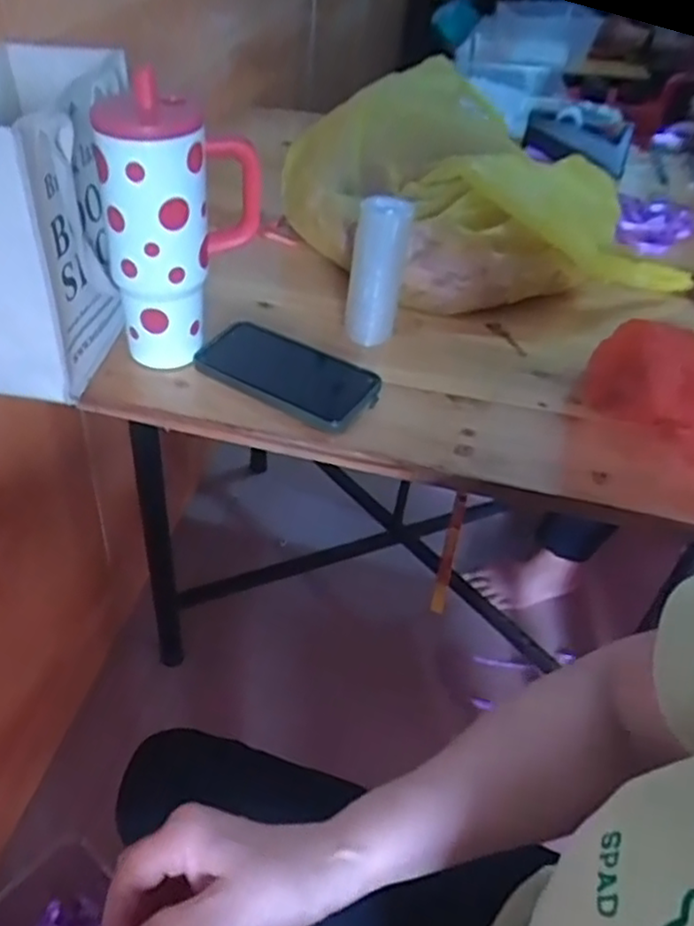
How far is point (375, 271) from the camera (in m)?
0.636
